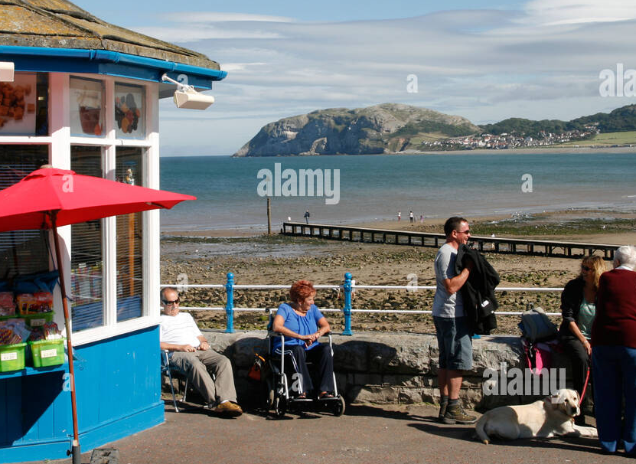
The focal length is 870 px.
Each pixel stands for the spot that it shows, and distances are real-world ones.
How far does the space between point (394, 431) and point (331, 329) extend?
30.6 feet

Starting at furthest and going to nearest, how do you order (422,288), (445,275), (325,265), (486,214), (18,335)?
1. (486,214)
2. (325,265)
3. (422,288)
4. (445,275)
5. (18,335)

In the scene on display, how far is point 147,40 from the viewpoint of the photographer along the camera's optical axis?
25.8 ft

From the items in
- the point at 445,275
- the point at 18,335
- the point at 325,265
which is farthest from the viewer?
the point at 325,265

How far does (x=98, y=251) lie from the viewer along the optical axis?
23.9 feet

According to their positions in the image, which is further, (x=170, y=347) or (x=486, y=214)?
(x=486, y=214)

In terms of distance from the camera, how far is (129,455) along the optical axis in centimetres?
683

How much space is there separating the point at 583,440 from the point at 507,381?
100cm

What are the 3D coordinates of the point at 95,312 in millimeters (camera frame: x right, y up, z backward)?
(-1849, -664, -7216)

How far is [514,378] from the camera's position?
8125 mm

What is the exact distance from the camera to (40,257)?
273 inches

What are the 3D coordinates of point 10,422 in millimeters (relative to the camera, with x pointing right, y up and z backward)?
(-2365, -1462, -6681)

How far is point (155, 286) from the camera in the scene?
786cm

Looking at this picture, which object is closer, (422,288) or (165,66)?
(165,66)

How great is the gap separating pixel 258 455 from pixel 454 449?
1.57m

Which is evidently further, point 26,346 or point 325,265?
point 325,265

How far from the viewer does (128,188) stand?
20.4 feet

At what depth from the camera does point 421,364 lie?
828 cm

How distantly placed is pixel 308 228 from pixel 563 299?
127 feet

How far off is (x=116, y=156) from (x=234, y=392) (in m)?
2.42

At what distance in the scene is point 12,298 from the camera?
6516mm

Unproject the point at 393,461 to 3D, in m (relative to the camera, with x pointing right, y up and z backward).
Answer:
(0.57, -1.76, -6.74)

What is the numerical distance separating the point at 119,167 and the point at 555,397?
13.6ft
